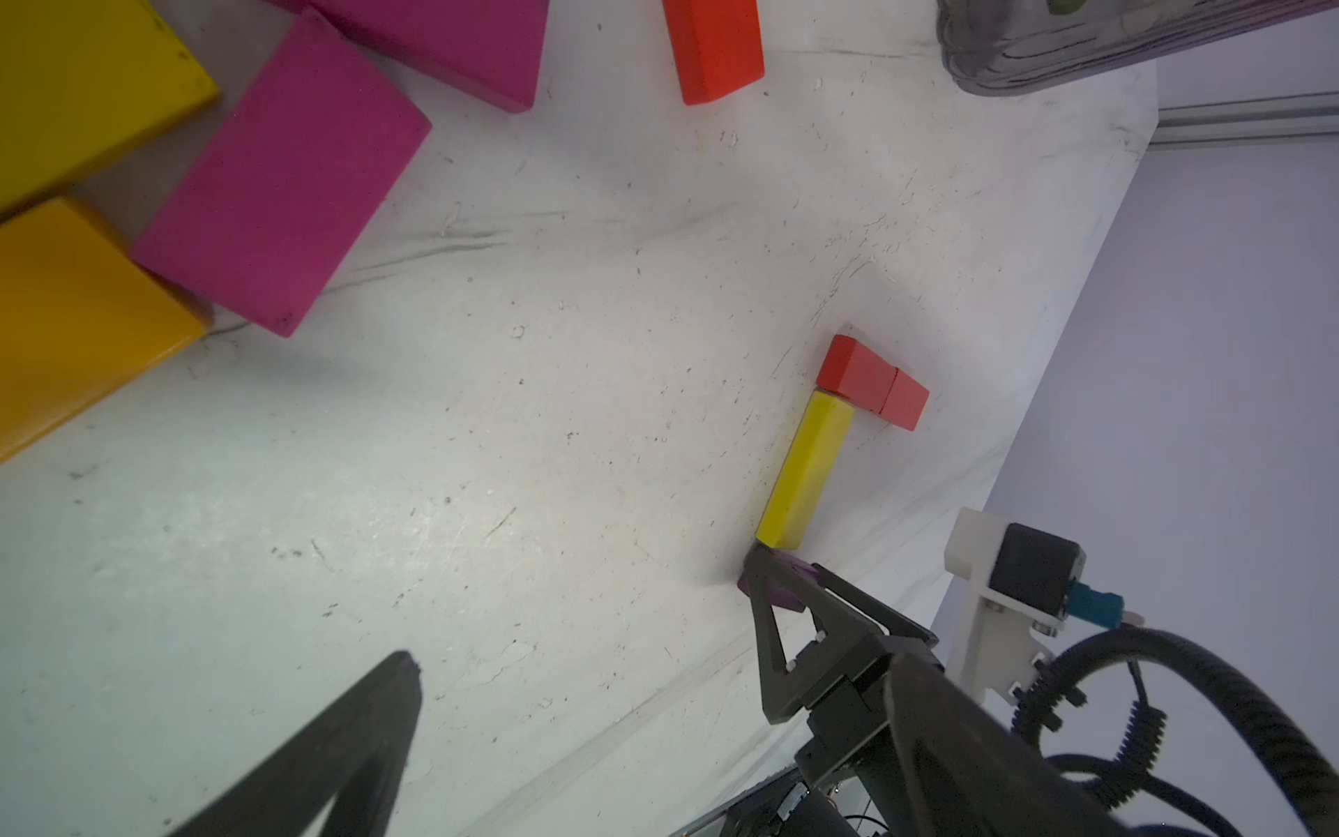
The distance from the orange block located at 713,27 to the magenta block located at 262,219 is 14 centimeters.
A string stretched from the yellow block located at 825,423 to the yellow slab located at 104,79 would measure 27 centimeters.
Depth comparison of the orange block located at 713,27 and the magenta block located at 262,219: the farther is the orange block.
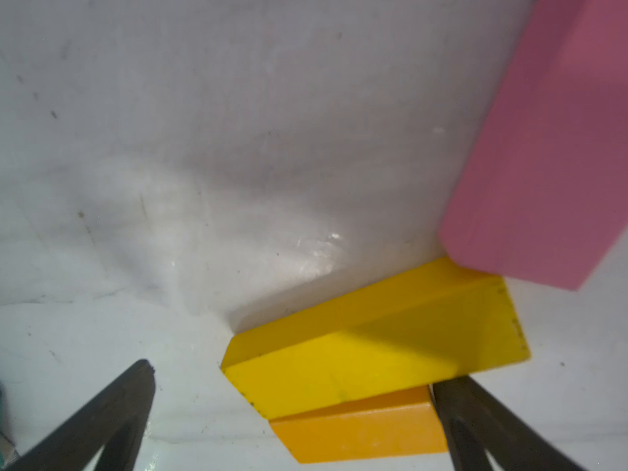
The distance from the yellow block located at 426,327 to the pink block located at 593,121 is 5 centimeters.
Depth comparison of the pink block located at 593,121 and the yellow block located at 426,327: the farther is the yellow block.
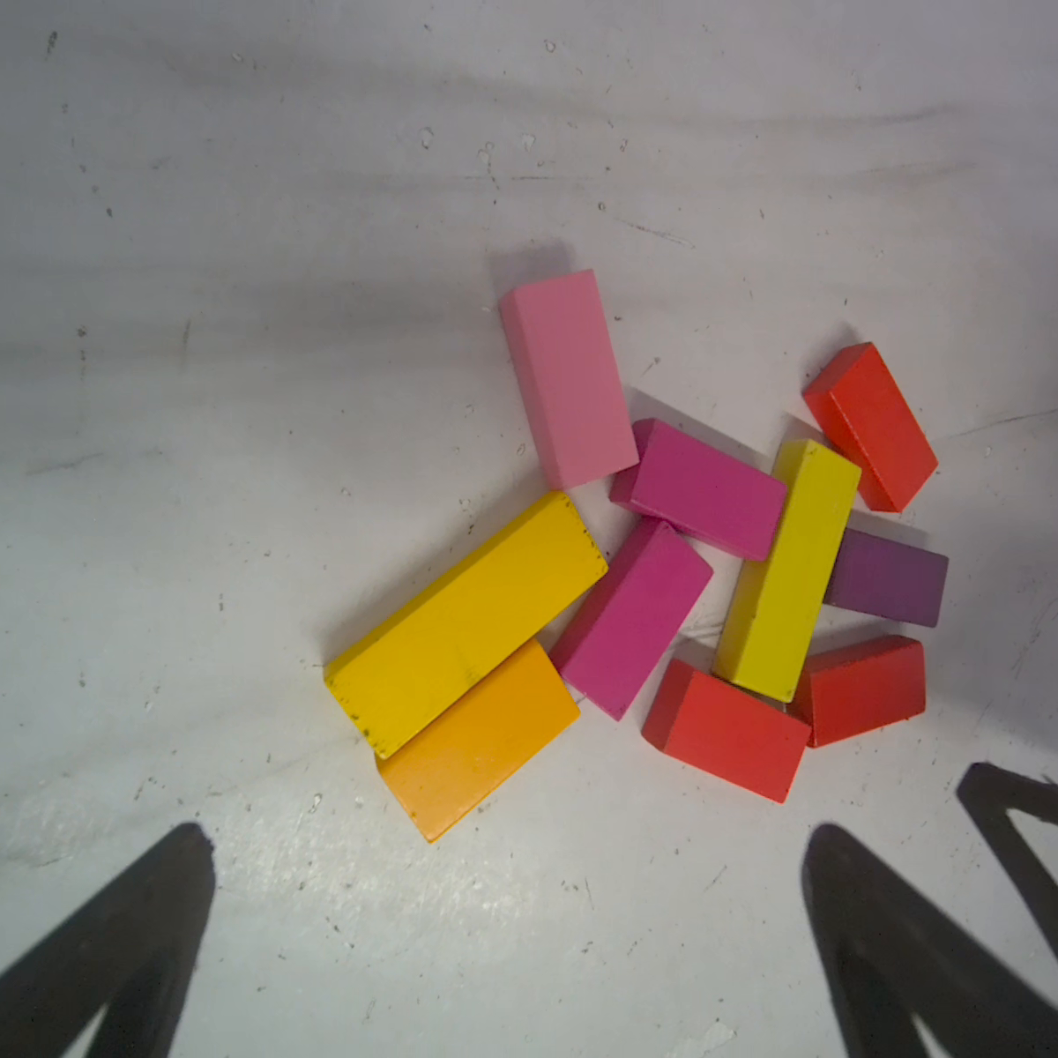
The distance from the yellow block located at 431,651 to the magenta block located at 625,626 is 6 centimeters.
